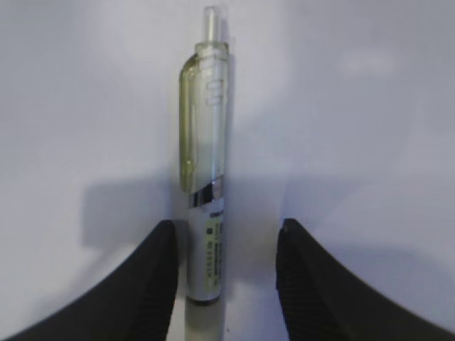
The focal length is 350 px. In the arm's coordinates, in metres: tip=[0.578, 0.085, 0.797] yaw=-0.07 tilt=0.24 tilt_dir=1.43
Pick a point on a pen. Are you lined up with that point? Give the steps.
Pen: pixel (205, 178)
Where the gripper would land: (225, 230)
Offset right in the picture ≈ -0.006 m
Offset up in the picture ≈ 0.020 m
Picture right, in the arm's axes = (cos(yaw), sin(yaw)) = (cos(-0.07), sin(-0.07)) = (0.998, -0.070)
Picture up, in the arm's axes = (-sin(yaw), cos(yaw)) = (0.070, 0.998)
Move = offset right * picture right + offset up * picture up = -0.006 * (0.998, -0.070) + 0.020 * (0.070, 0.998) = (-0.005, 0.020) m
New position = tip + move = (0.578, 0.085) + (-0.005, 0.020) = (0.573, 0.105) m
Length of the move = sqrt((-0.005)^2 + 0.020^2) = 0.021 m
Lined up (within 0.02 m)? 0.021 >= 0.02, so no
